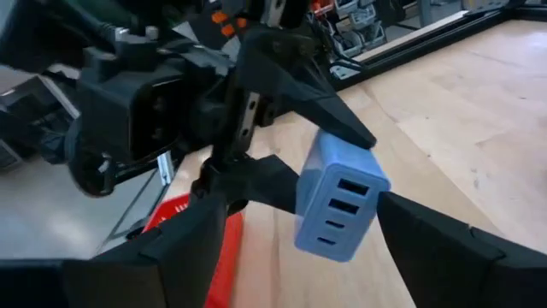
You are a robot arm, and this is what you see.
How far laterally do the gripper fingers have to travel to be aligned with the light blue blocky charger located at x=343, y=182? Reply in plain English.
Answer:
Centering the tool tip on the light blue blocky charger located at x=343, y=182 calls for a sideways translation of 0.017 meters right.
